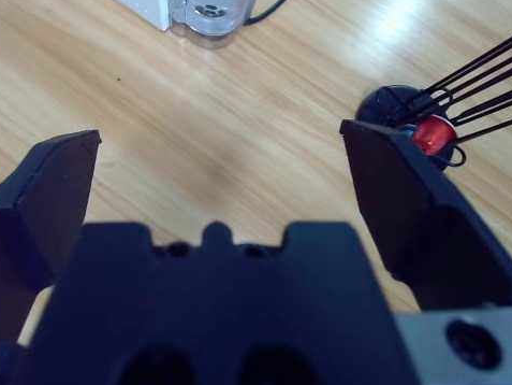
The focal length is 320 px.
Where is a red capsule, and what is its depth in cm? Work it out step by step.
Location: (432, 134)
Edge pixels: (422, 120), (444, 146)
Apparent size = √((444 - 422)² + (146 - 120)²) = 34 px
True size ≈ 2.9 cm
Distance = focal length · true size / apparent size = 320 · 2.9 / 34 = 27.3 cm
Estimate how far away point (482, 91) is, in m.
0.38
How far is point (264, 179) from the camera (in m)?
0.33
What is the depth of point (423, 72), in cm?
37.8
